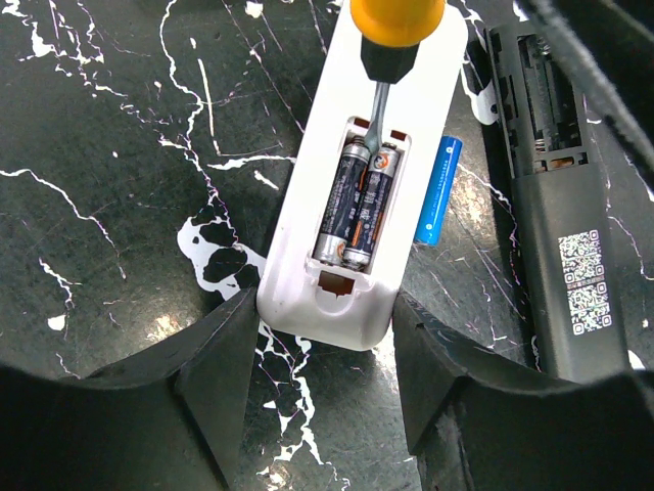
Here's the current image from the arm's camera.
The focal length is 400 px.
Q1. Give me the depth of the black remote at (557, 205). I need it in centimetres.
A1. around 15.8 centimetres

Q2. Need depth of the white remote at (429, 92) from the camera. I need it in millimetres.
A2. around 140 millimetres

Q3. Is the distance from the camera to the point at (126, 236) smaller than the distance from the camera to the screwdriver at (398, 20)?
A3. no

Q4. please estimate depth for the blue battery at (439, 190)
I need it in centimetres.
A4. around 15.4 centimetres

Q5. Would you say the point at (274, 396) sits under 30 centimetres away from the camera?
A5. yes

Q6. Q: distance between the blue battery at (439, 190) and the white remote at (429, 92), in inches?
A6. around 1.4 inches

